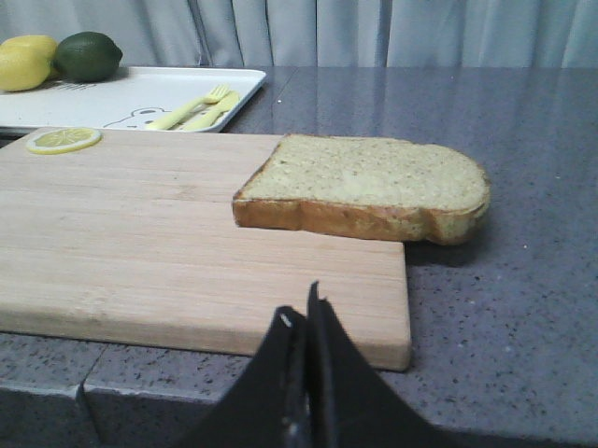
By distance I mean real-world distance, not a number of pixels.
- the spot at pixel column 450, row 39 distance from the spot at pixel column 251, row 353: 62.6 centimeters
- depth diff the spot at pixel column 450, row 39 - the spot at pixel column 278, row 148: 34.1 centimeters
- the spot at pixel column 354, row 134 depth: 45.1 centimeters
- nearer item, the spot at pixel column 283, row 42 vs the spot at pixel column 251, row 353: the spot at pixel column 251, row 353
- the spot at pixel column 354, row 134 / the spot at pixel column 278, row 148 distance: 13.5 centimeters
- spatial distance the spot at pixel column 561, row 41 to the spot at pixel column 283, row 42: 40.3 centimeters
- camera range to the spot at pixel column 114, row 151: 37.6 centimeters
- lens-to-spot at pixel column 561, row 41 distance: 66.4 centimeters
